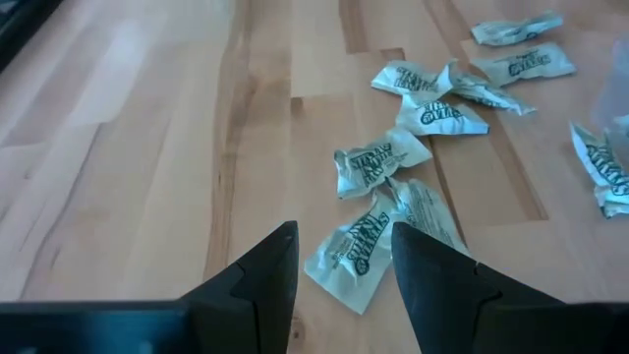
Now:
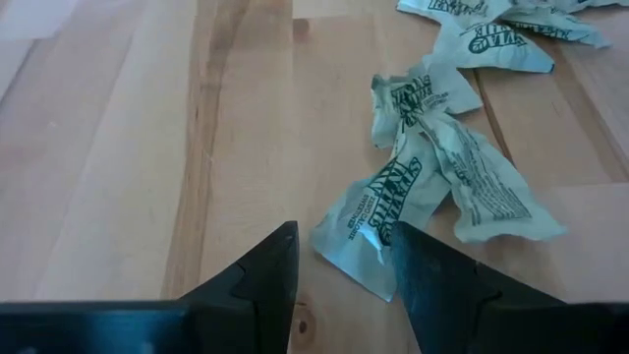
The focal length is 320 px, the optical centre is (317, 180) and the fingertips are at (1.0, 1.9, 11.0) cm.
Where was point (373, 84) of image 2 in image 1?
[335, 156]
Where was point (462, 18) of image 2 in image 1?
[419, 94]
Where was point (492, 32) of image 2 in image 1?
[436, 108]
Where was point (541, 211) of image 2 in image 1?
[463, 249]
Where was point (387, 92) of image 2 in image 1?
[347, 160]
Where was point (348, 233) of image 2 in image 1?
[332, 263]
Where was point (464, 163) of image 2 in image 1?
[414, 211]
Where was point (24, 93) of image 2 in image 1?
[94, 167]
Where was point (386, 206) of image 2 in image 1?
[360, 246]
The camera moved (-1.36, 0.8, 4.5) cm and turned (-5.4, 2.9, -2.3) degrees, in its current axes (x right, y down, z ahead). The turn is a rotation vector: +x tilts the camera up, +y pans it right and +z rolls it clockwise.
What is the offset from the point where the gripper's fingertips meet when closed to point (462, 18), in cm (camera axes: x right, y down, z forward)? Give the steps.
Match in image 1: (419, 94)
Lens distortion: small
Corrected for the turn = (419, 94) rotated by (5.4, -2.9, 2.3) degrees = (408, 66)
Parallax in x = 408 - 462 = -54 px
Pixels from centre = 408 - 317 = 91 px
Depth = (focal length * move right - pixels from centre * move ahead) / parallax = (320 * (-1.36) - 91 * 4.5) / (-54) = (-435.2 - 409.5) / (-54) = -844.7 / (-54) = 15.6 cm
Right of the camera ≈ 7.2 cm
Down from the camera ≈ -8.0 cm
From the fingertips = (right, down, depth) - fingertips = (7.2, -8.0, 15.6) - (1.0, 1.9, 11.0) = (6.2, -9.9, 4.6) cm
Would closing now pinch that exact spot? no
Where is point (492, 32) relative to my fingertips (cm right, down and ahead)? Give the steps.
Match in image 1: (436, 108)
Lens distortion: small
Corrected for the turn = (436, 108) rotated by (5.4, -2.9, 2.3) degrees = (424, 82)
Parallax in x = 424 - 492 = -68 px
Pixels from centre = 424 - 317 = 107 px
Depth = (focal length * move right - pixels from centre * move ahead) / parallax = (320 * (-1.36) - 107 * 4.5) / (-68) = (-435.2 - 481.5) / (-68) = -916.7 / (-68) = 13.5 cm
Right of the camera = (x - centre x) * depth / focal length = (492 - 317) * 13.5 / 320 = 7.4 cm
Down from the camera = (y - centre y) * depth / focal length = (32 - 180) * 13.5 / 320 = -6.2 cm
From the fingertips = (right, down, depth) - fingertips = (7.4, -6.2, 13.5) - (1.0, 1.9, 11.0) = (6.4, -8.1, 2.5) cm
Would closing now pinch that exact spot? no
